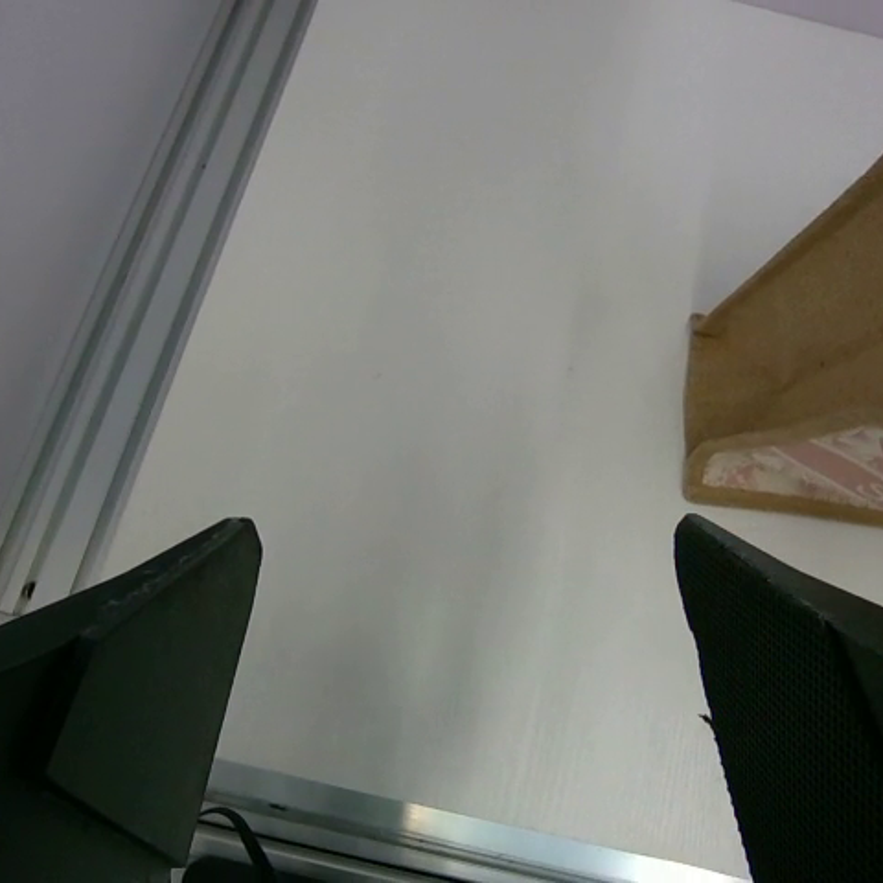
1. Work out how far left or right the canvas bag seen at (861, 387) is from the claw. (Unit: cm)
20.2 cm to the right
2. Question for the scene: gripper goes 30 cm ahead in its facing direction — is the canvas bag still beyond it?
No
